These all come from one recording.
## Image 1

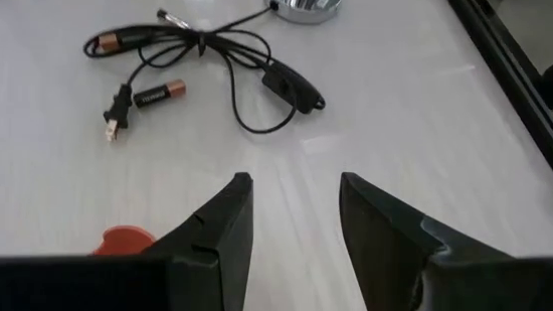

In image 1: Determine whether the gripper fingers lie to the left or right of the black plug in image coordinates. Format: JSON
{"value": "right"}

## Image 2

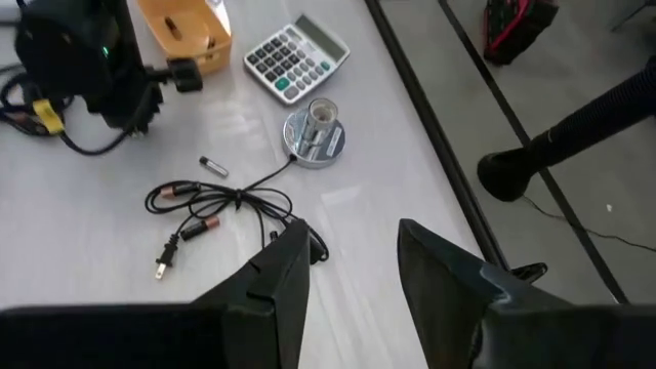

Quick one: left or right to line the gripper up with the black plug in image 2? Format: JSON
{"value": "left"}

